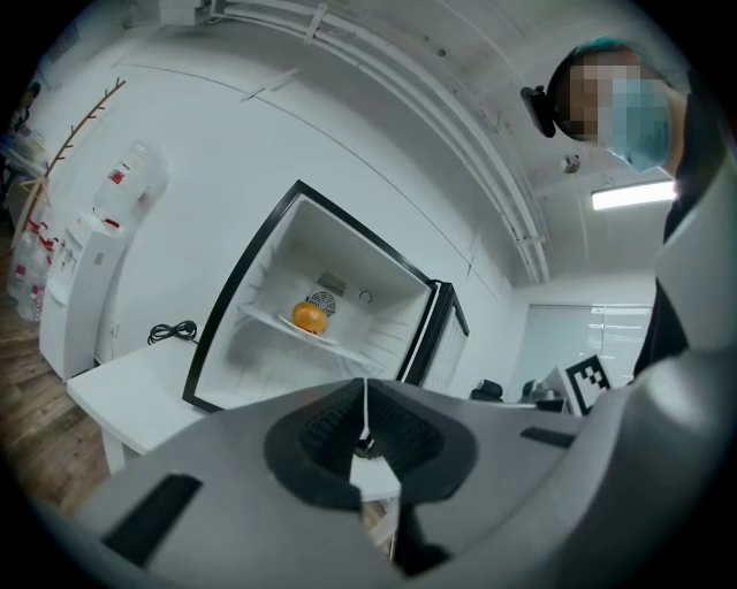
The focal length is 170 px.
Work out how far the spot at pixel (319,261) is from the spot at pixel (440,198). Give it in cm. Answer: Close to 150.5 cm.
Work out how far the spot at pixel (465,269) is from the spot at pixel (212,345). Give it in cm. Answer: Close to 189.7 cm.
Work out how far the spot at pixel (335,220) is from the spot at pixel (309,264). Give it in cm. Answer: Close to 21.4 cm.
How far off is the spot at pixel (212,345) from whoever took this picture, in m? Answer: Somewhere near 0.222 m.
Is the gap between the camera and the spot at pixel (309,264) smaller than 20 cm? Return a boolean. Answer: false
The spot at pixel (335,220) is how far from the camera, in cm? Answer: It's roughly 32.5 cm from the lens.
